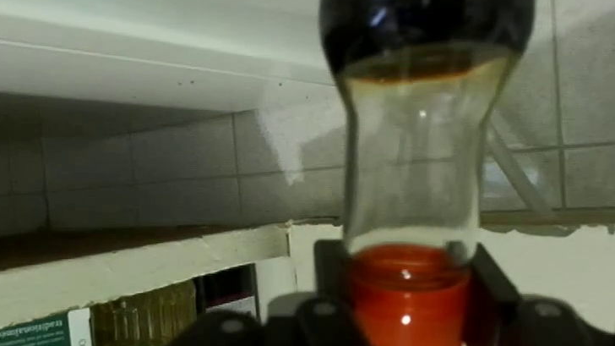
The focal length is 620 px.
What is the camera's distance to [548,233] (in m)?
0.257

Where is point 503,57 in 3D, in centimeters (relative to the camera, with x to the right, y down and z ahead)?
(3.9, -2.3, 12.7)

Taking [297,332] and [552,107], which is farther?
[552,107]

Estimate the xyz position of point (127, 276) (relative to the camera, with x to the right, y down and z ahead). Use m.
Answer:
(-0.083, 0.047, 0.279)

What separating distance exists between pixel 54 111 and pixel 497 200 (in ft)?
0.844

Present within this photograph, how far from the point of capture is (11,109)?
0.333 metres

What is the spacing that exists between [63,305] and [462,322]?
6.73 inches

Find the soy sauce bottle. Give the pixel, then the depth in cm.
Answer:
(434, 1), 12.0 cm

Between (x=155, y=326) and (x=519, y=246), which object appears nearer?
(x=519, y=246)

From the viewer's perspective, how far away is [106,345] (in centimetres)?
31.3

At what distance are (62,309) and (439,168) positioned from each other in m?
0.178

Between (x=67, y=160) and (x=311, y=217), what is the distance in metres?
0.260

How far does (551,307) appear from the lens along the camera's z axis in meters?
0.128

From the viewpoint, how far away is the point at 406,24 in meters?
0.122

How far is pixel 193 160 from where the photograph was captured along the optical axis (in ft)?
1.548

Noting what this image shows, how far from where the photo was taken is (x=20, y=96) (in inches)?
11.35

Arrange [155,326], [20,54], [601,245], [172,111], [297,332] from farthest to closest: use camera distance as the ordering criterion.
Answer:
[172,111]
[155,326]
[601,245]
[20,54]
[297,332]

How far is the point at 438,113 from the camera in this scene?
13.2cm
